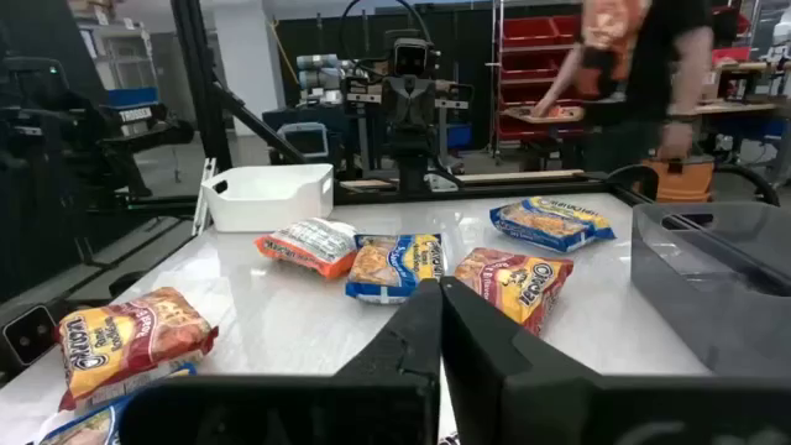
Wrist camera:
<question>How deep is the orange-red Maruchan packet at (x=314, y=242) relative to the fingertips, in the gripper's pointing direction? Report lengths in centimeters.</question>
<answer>35.2</answer>
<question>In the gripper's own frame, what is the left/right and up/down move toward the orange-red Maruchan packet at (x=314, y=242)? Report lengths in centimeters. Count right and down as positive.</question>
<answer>-11.3, 13.6</answer>
